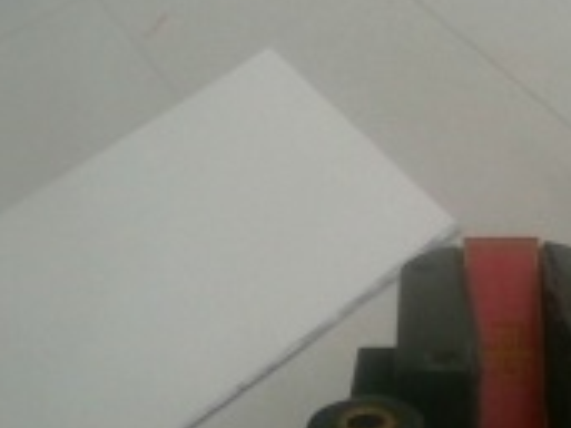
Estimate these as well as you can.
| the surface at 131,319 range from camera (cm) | 22.1 |
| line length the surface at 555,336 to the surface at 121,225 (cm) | 17.8 |
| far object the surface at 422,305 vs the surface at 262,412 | surface at 262,412 |
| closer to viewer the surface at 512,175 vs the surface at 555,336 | surface at 555,336 |
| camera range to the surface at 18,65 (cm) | 30.5 |
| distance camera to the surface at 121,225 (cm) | 24.3 |
